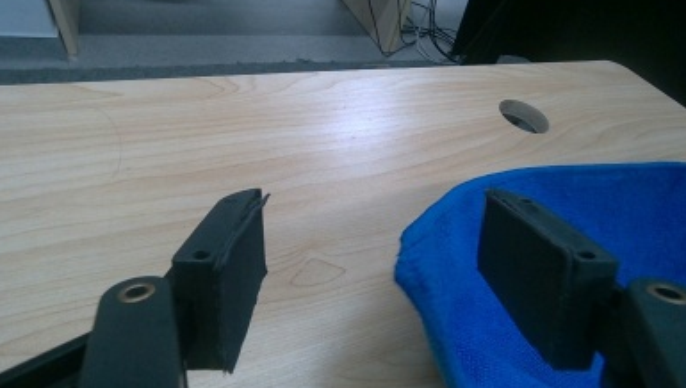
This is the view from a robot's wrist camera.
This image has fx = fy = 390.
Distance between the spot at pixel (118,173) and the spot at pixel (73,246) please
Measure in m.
0.051 m

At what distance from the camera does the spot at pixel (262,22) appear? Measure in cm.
155.2 cm

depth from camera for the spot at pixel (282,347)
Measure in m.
0.177 m

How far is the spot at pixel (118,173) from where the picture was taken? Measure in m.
0.219 m

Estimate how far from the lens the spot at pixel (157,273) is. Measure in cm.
18.6 cm

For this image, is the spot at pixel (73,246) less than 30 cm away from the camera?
yes

